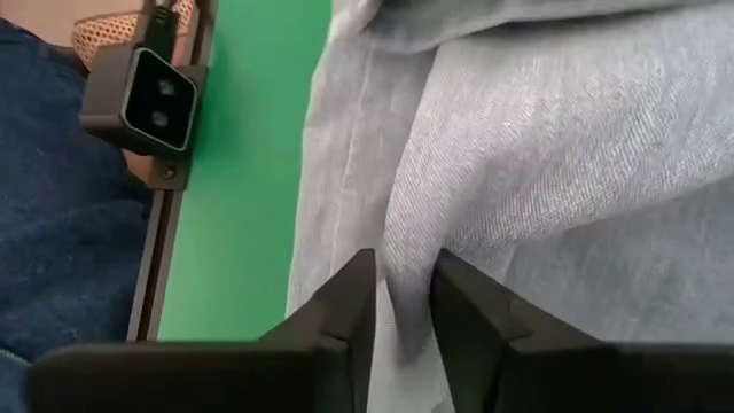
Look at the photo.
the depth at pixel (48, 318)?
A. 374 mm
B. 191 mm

B

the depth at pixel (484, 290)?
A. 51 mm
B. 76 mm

B

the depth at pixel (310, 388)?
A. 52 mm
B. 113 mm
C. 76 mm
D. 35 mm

D

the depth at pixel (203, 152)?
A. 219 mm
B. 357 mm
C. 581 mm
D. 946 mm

A

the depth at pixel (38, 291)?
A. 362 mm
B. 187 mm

B

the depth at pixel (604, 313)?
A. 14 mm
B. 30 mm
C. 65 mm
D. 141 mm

D

